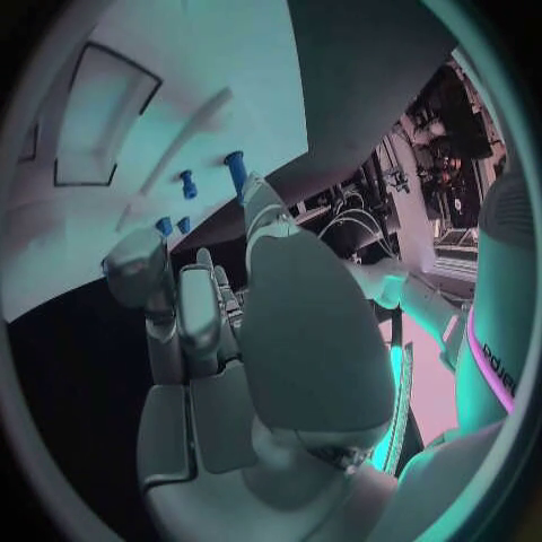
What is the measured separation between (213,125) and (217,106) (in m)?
0.015

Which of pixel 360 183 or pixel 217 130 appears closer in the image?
pixel 217 130

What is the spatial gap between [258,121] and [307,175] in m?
0.245

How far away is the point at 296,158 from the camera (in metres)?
0.220

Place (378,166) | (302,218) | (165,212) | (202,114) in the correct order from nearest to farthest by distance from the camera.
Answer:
(202,114)
(165,212)
(378,166)
(302,218)

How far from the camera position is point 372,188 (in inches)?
17.98

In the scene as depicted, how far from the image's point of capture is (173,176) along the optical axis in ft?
0.386

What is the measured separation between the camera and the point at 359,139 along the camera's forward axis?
0.724 ft

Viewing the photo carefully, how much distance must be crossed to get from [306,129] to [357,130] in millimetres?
116

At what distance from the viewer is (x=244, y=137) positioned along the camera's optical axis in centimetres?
12.5

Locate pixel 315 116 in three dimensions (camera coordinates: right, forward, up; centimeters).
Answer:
(5.5, 13.6, 14.1)

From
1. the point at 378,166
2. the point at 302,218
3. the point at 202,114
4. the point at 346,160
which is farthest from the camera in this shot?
the point at 302,218

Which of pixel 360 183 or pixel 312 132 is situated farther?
pixel 360 183

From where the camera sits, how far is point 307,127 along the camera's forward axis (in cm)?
15.0

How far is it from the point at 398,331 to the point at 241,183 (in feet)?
2.086

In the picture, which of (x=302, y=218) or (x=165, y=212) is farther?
(x=302, y=218)

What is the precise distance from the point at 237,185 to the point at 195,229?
230mm

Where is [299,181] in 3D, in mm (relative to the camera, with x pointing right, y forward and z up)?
(78, 343, 174)

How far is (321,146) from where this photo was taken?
210 mm

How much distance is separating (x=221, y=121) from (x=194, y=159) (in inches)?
1.52

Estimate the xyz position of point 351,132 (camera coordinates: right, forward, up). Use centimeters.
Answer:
(14.0, 19.1, 18.4)

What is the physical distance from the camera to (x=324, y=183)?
455 millimetres

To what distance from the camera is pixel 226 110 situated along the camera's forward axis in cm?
8.7
